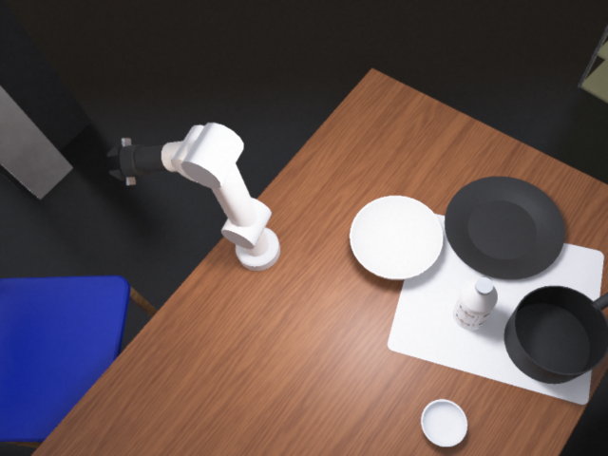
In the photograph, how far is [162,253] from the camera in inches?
82.66

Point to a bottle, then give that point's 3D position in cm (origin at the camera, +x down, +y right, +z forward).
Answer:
[475,303], at (13.9, 31.6, 102.4)

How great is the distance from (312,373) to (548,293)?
1.626ft

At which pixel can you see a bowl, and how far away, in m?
(444,423), 1.063 m

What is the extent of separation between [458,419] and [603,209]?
1.872 ft

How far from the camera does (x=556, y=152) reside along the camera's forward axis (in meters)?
2.11

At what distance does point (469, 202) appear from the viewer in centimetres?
125.5

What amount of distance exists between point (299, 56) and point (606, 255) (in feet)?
5.44

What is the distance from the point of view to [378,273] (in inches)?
46.52

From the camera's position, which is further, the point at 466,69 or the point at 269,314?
the point at 466,69

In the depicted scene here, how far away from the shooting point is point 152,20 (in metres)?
2.67

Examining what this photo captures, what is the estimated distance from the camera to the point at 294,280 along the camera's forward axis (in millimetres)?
1230

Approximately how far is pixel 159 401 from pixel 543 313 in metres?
0.81

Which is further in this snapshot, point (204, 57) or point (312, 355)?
point (204, 57)

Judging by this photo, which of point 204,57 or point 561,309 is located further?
point 204,57

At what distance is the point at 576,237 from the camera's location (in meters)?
1.20

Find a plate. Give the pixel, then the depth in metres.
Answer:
(504, 228), 1.224 metres

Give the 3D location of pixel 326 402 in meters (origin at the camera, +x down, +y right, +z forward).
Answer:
(0.347, 0.044, 1.107)

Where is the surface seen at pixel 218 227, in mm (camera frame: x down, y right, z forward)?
(-2, -328, 2123)

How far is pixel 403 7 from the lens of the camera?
2525 mm
